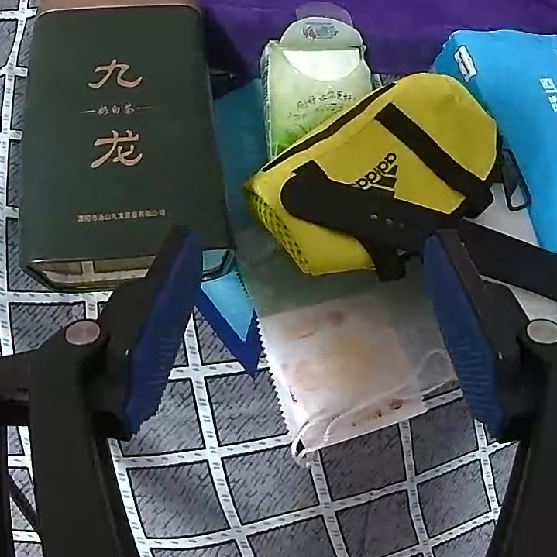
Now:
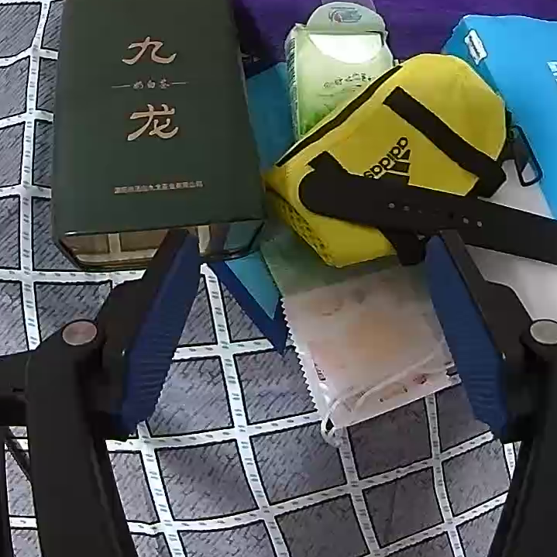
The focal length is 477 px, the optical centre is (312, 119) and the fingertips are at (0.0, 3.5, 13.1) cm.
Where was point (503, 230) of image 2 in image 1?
[488, 252]
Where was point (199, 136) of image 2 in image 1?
[163, 164]
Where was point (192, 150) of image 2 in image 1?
[155, 178]
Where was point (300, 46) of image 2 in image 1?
[273, 63]
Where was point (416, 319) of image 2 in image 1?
[391, 344]
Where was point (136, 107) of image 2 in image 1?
[101, 133]
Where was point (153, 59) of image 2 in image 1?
[119, 83]
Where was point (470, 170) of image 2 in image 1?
[457, 188]
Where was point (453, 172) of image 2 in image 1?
[440, 189]
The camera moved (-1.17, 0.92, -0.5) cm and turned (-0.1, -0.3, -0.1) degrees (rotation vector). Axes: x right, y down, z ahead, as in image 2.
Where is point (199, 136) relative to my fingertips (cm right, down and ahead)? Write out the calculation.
Match in image 1: (163, 164)
Lens distortion: too large to triangulate
Estimated depth ≈ 17.1 cm
Right of the camera = (x − centre x) × depth / focal length = (199 − 312) × 17.1 / 477 = -4.1 cm
Down from the camera = (y − centre y) × depth / focal length = (136 − 119) × 17.1 / 477 = 0.6 cm
Offset = (right, down, depth) − fingertips = (-4.1, 0.6, 17.1) − (0.0, 3.5, 13.1) = (-4.1, -2.9, 4.0) cm
Would closing now pinch that exact spot? no
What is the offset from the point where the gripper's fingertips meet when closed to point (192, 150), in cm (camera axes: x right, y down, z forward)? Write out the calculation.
Match in image 1: (155, 178)
Lens distortion: too large to triangulate
Estimated depth ≈ 16.7 cm
Right of the camera = (x − centre x) × depth / focal length = (192 − 312) × 16.7 / 477 = -4.2 cm
Down from the camera = (y − centre y) × depth / focal length = (150 − 119) × 16.7 / 477 = 1.1 cm
Offset = (right, down, depth) − fingertips = (-4.2, 1.1, 16.7) − (0.0, 3.5, 13.1) = (-4.2, -2.4, 3.6) cm
Would closing now pinch that exact spot? no
